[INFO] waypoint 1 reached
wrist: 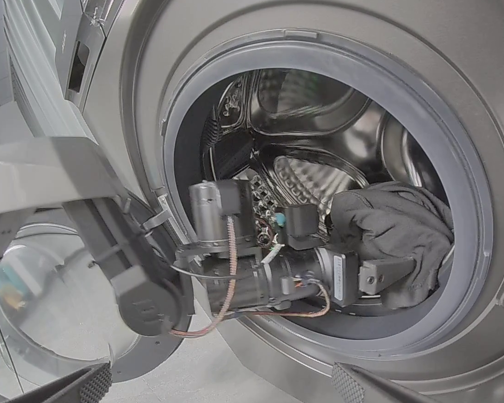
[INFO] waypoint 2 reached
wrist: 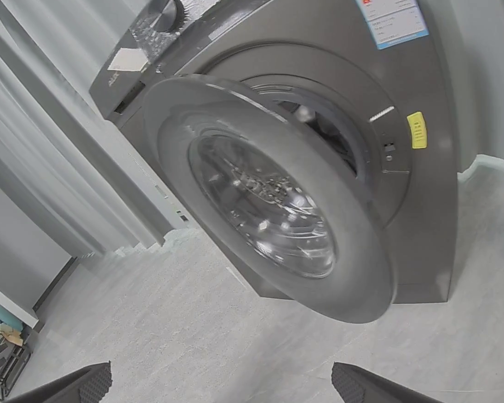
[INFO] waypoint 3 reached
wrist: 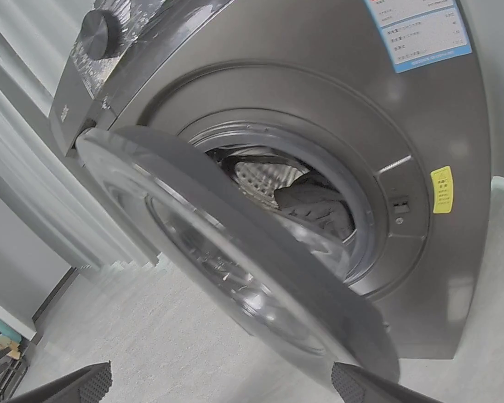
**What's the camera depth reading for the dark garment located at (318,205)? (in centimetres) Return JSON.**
{"result_cm": 44.3}

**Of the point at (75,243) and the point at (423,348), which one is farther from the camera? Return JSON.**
{"result": "point at (75,243)"}

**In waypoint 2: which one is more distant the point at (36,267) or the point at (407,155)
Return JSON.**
{"result": "point at (36,267)"}

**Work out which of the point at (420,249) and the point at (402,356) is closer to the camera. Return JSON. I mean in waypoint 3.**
{"result": "point at (420,249)"}

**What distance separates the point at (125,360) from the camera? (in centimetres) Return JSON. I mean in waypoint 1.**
{"result_cm": 34.5}

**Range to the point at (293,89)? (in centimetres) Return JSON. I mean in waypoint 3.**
{"result_cm": 21.7}

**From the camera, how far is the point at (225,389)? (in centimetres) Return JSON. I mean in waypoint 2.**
{"result_cm": 58.3}

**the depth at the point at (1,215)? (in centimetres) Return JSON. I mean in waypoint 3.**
{"result_cm": 232.4}

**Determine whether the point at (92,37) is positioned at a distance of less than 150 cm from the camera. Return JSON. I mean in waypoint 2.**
{"result": true}

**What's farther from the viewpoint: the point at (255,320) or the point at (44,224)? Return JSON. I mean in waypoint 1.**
{"result": "point at (255,320)"}

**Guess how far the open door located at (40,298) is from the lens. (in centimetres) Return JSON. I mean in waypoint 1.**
{"result_cm": 29.0}

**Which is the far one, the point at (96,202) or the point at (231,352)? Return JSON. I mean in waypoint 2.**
{"result": "point at (96,202)"}

